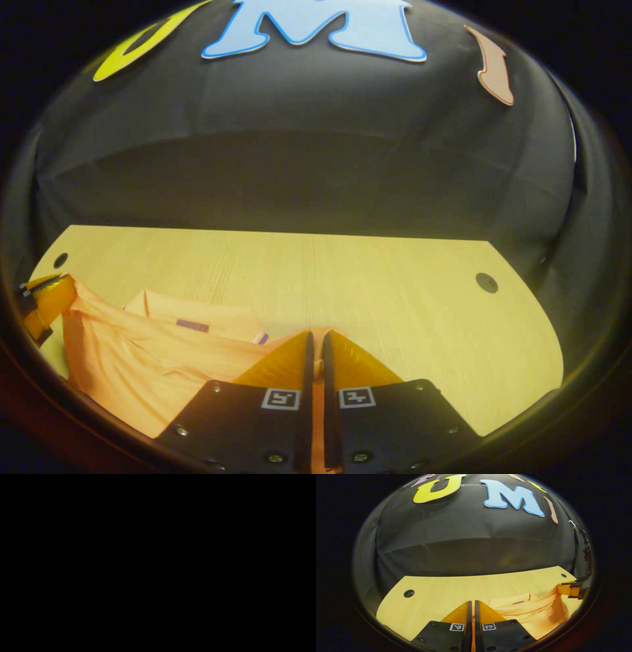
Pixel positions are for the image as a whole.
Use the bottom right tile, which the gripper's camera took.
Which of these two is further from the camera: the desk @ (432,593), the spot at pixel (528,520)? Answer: spot at pixel (528,520)
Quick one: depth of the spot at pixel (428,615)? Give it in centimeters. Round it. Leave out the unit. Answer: 16
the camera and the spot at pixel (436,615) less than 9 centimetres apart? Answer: no
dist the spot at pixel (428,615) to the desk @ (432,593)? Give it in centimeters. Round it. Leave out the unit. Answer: 11
